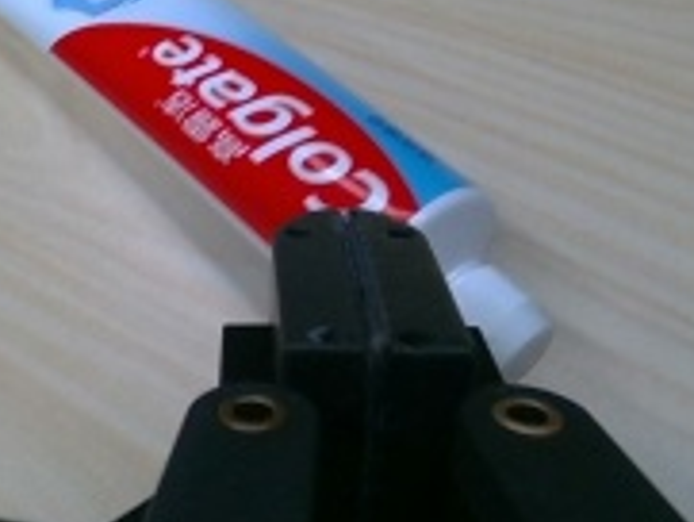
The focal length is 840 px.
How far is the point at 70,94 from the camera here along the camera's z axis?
217mm

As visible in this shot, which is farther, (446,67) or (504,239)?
(446,67)

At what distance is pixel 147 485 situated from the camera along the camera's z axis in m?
0.16

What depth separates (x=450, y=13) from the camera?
223mm

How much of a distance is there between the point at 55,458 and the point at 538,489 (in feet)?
0.42

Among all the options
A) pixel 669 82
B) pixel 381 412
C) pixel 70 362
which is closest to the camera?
pixel 381 412

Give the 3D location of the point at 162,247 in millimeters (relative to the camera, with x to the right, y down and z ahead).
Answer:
(-43, -3, 191)

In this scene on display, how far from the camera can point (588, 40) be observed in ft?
0.71

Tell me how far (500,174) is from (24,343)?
0.376 feet

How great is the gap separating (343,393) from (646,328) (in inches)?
4.47

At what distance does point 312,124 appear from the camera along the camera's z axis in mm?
163

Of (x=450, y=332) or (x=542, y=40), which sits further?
(x=542, y=40)

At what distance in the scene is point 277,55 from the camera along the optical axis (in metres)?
0.18

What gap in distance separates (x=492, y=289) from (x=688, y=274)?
5.4 centimetres

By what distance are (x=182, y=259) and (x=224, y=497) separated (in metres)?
0.13

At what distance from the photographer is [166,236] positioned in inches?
7.59

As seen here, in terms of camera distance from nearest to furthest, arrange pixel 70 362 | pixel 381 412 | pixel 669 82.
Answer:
pixel 381 412 → pixel 70 362 → pixel 669 82

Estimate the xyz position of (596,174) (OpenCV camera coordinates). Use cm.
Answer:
(5.6, -2.0, 19.5)

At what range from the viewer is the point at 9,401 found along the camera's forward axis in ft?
0.57

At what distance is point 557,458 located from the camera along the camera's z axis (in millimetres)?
70

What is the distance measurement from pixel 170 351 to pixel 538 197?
8.9 cm

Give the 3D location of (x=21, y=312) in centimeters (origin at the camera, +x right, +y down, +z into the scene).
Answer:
(-7.5, 1.2, 18.5)

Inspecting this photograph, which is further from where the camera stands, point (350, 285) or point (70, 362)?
point (70, 362)
